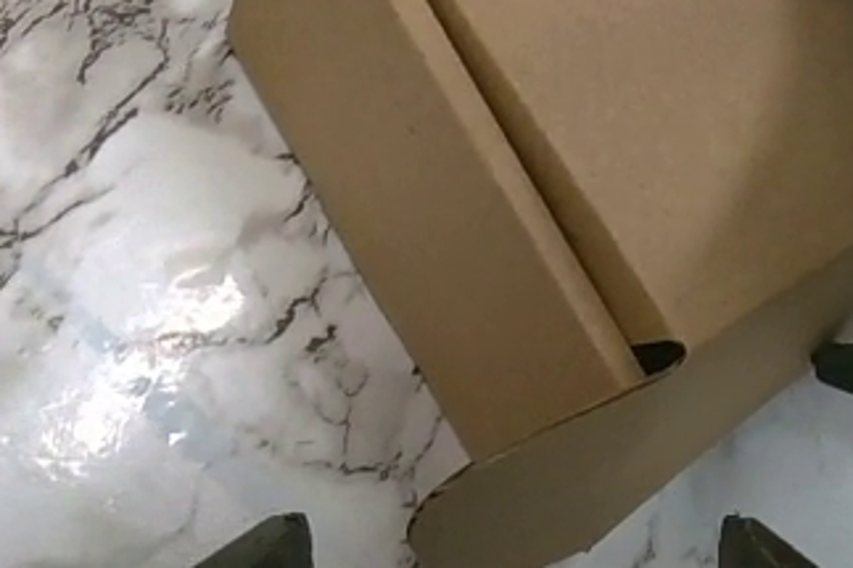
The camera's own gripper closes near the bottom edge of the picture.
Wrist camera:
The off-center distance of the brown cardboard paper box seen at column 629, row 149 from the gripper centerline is 16 millimetres to the right.
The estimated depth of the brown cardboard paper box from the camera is 142 millimetres.
